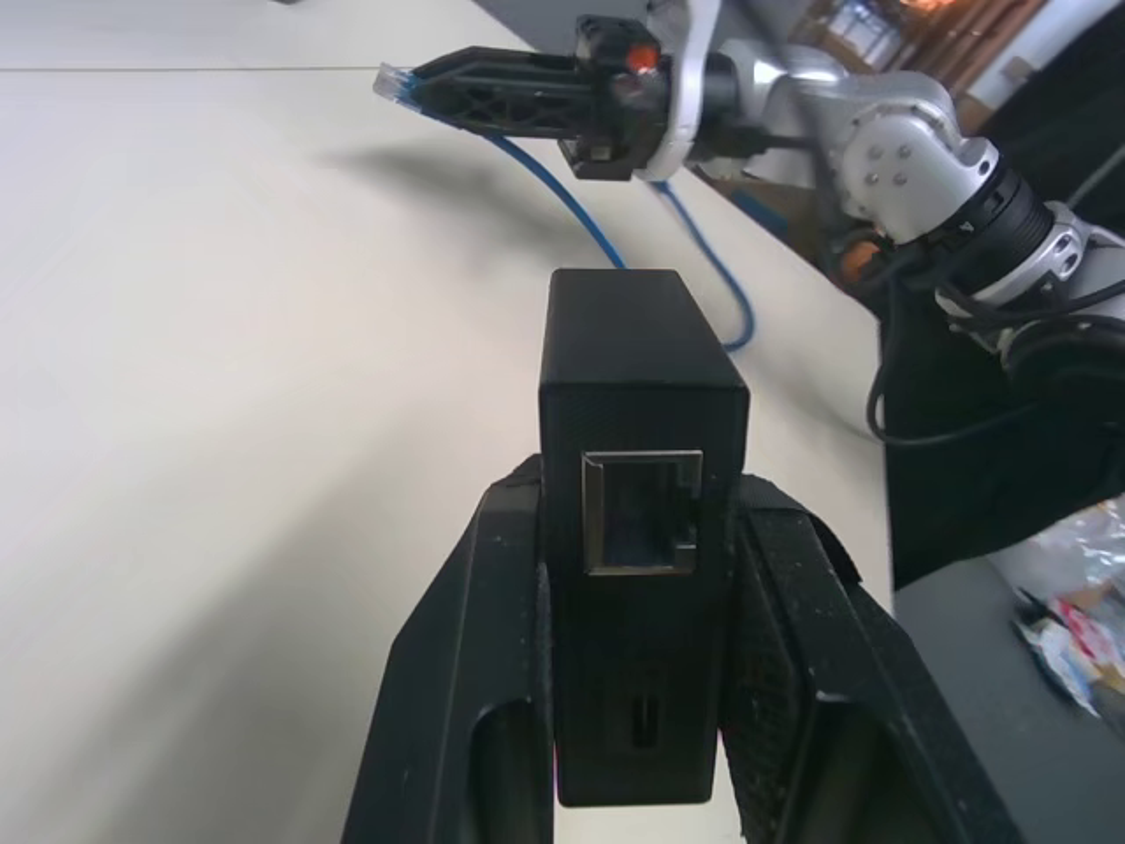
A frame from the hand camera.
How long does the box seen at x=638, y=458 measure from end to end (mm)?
It's about 73 mm long.

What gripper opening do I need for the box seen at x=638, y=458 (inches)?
About 0.8 in, judging by the image.

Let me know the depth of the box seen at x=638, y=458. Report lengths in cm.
7.1 cm.

